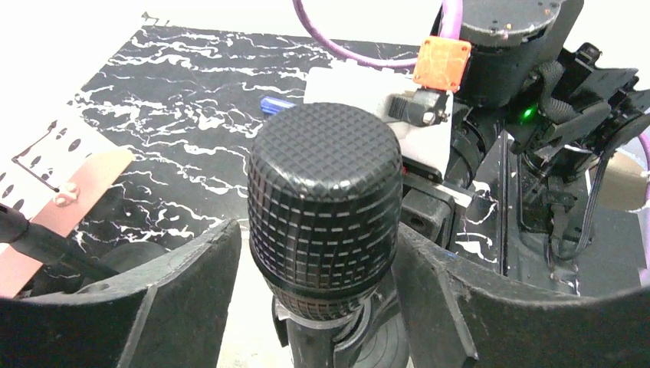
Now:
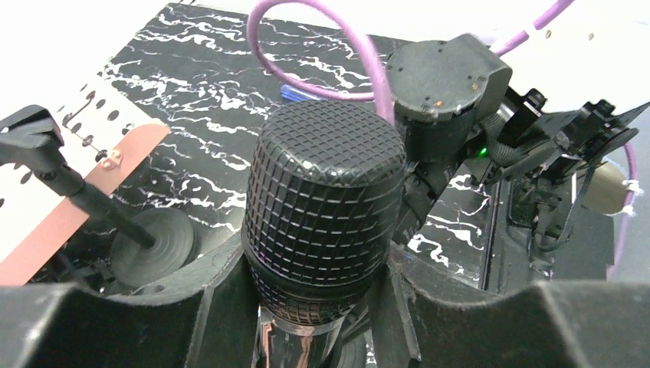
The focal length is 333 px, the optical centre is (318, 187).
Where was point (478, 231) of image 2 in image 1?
[488, 242]
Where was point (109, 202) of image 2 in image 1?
[64, 243]
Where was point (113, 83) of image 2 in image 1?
[83, 112]
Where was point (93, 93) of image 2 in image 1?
[55, 122]
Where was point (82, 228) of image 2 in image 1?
[44, 274]
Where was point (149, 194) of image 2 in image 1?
[123, 228]
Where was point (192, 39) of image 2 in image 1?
[167, 60]
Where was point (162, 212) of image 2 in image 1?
[135, 248]
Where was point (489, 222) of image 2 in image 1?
[499, 230]
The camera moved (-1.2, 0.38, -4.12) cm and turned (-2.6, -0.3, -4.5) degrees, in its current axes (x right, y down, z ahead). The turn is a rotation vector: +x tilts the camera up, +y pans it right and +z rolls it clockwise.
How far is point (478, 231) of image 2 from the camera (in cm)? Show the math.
In image 1: (488, 242)
Lens distortion: small
With the camera's turn undone = (488, 242) rotated by (2.6, 0.3, 4.5) degrees = (485, 240)
Shift in y = 240 - 231 = 9 px, too small to triangulate
Depth ≈ 40.0 cm
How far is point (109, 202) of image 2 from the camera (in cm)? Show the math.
In image 1: (64, 243)
Lens distortion: small
With the camera's turn undone = (64, 243) rotated by (2.6, 0.3, 4.5) degrees = (65, 208)
Shift in x = 65 - 109 = -44 px
Pixels from centre = 65 - 318 = -253 px
Depth = (focal length · move right - pixels from centre · move ahead) / shift = (333 · (-1.2) - (-253) · (-4.12)) / (-44) = (-399.6 - 1042.36) / (-44) = -1441.96 / (-44) = 32.8 cm
